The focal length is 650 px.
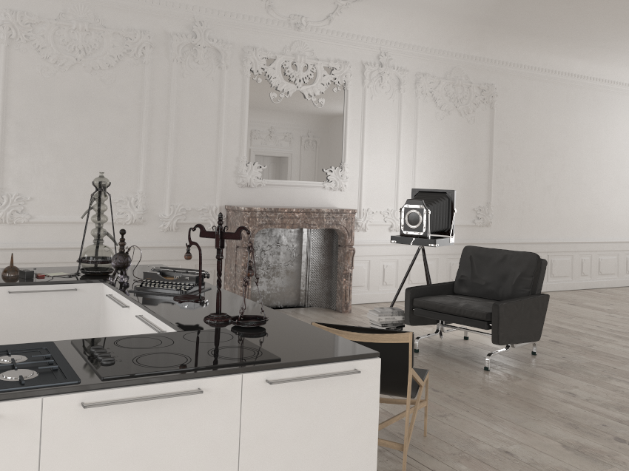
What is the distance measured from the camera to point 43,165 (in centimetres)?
646

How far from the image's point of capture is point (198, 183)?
7.32 meters

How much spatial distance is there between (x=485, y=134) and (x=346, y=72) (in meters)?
2.56

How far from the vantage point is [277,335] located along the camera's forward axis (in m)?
2.74

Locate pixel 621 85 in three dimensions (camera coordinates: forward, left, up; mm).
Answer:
(11036, -5214, 2548)

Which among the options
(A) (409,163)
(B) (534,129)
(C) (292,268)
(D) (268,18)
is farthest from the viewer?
(B) (534,129)

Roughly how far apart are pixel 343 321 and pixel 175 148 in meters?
2.69

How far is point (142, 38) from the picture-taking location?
679cm

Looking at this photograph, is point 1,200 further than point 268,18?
No

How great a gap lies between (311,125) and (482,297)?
3001 millimetres

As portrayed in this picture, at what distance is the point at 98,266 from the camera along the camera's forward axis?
13.4ft

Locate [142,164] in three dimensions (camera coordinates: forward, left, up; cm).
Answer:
(695, 185, 76)

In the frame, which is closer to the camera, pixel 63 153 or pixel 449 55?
pixel 63 153

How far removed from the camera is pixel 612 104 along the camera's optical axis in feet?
35.9

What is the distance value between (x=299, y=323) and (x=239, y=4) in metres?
5.35

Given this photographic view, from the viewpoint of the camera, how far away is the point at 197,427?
2182 millimetres

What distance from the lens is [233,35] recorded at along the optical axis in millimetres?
7371

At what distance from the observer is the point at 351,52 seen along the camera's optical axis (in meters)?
8.22

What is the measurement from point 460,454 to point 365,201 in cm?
490

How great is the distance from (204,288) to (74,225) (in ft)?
11.3

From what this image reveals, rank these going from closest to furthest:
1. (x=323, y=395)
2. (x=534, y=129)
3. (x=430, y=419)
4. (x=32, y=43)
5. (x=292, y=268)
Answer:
(x=323, y=395) → (x=430, y=419) → (x=32, y=43) → (x=292, y=268) → (x=534, y=129)

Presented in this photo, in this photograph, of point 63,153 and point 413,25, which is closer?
point 63,153

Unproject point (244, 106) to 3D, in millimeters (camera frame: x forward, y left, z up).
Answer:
(7498, 815, 1506)
